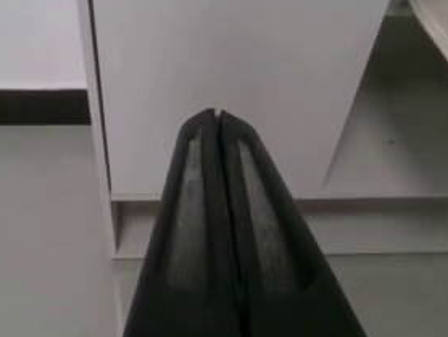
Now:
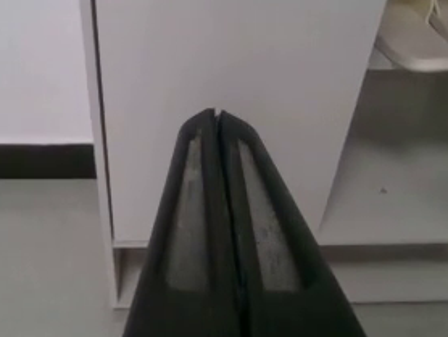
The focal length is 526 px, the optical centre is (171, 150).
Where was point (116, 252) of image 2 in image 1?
[114, 204]
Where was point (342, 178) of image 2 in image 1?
[348, 128]
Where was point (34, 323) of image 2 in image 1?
[32, 273]
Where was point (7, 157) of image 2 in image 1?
[0, 103]
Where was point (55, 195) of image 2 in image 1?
[51, 143]
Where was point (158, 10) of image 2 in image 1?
out of view
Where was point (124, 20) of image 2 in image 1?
out of view
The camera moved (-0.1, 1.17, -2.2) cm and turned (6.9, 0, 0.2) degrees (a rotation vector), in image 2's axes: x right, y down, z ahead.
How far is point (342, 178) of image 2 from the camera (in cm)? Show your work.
In image 1: (348, 128)
Lens distortion: small
Corrected for the turn = (348, 128) rotated by (-6.9, 0, -0.2) degrees = (348, 191)
Shift in y = 191 - 178 = 13 px
Pixels from centre = 191 - 150 = 41 px
Depth = (focal length * move down - pixels from centre * move ahead) / shift = (526 * 1.17 - 41 * (-2.2)) / 13 = (615.42 - (-90.2)) / 13 = 705.62 / 13 = 54.3 cm
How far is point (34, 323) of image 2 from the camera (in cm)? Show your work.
In image 1: (32, 273)
Lens distortion: small
Corrected for the turn = (32, 273) rotated by (-6.9, 0, -0.2) degrees = (27, 343)
Shift in y = 343 - 323 = 20 px
Pixels from centre = 343 - 150 = 193 px
Depth = (focal length * move down - pixels from centre * move ahead) / shift = (526 * 1.17 - 193 * (-2.2)) / 20 = (615.42 - (-424.6)) / 20 = 1040.02 / 20 = 52.0 cm
